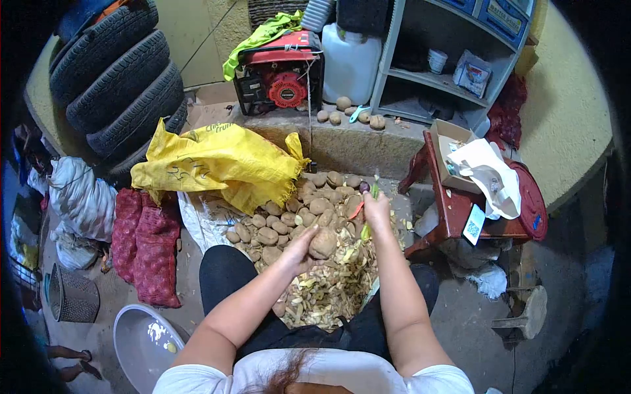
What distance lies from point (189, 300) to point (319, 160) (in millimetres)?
981

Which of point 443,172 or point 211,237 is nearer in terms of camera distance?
point 443,172

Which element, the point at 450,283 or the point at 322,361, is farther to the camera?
the point at 450,283

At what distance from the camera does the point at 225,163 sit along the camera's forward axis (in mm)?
635

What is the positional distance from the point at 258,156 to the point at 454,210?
0.680 metres

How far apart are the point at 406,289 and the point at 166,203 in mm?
1036

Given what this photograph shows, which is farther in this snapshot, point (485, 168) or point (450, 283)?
point (450, 283)

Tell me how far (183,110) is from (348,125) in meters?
0.950

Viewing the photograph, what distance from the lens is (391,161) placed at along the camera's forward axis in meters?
0.945

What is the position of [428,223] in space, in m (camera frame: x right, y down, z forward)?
(0.575, 0.116, 0.882)

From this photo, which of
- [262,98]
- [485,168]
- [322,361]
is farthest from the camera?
[262,98]

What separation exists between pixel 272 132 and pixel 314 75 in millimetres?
320

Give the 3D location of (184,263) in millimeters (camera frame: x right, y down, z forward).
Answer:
(-653, 326, 847)

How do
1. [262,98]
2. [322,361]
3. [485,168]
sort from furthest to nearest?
[262,98]
[485,168]
[322,361]

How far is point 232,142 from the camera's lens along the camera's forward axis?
25.57 inches

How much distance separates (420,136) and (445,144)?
0.173 meters

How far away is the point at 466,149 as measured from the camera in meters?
0.596

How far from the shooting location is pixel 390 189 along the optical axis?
1.052 meters

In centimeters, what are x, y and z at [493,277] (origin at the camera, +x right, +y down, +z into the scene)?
(108.5, 46.2, 76.9)

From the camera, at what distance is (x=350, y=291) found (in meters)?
0.727

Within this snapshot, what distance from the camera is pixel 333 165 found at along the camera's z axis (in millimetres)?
1026

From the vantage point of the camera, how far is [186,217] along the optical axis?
0.732 metres

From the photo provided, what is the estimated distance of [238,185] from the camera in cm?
80.3
